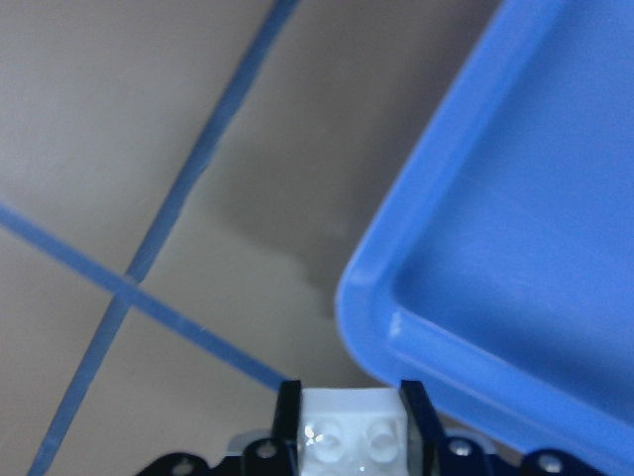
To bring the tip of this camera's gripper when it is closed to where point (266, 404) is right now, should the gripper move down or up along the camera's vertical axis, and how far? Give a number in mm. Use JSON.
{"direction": "down", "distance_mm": 30}

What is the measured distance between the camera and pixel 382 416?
0.13 m

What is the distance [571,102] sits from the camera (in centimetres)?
20.9

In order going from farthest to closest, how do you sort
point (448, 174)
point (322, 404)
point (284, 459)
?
point (448, 174), point (322, 404), point (284, 459)

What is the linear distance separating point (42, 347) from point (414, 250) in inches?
8.08

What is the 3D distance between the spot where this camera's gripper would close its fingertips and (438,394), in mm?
85

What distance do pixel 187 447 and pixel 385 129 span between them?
20.0 centimetres

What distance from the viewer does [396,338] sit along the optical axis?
0.747 ft

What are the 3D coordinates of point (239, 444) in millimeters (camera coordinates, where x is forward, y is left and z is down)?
(112, 20, 50)

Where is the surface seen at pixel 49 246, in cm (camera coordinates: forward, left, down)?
(24.2, 14.3, 0.3)

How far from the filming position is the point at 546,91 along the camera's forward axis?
21.0 centimetres

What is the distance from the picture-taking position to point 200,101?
226 millimetres

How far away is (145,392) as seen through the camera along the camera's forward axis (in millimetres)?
249

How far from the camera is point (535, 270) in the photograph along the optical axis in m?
0.22

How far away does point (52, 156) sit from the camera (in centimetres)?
23.5

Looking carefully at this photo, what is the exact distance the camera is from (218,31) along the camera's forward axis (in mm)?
221

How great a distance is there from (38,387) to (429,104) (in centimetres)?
25.5

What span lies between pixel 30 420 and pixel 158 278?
11.4cm

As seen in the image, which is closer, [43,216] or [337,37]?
[337,37]

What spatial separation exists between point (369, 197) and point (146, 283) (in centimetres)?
12.4

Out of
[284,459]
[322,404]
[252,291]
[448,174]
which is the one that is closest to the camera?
[284,459]

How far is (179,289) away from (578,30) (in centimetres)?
22.7

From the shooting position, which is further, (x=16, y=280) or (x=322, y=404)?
(x=16, y=280)

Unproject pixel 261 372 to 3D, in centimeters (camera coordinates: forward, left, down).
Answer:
(24.3, 3.1, 7.0)

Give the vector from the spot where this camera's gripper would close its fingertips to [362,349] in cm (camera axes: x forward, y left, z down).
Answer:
(6.6, -0.9, -0.3)

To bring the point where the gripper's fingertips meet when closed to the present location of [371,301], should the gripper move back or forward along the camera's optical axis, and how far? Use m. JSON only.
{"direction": "forward", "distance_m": 0.063}
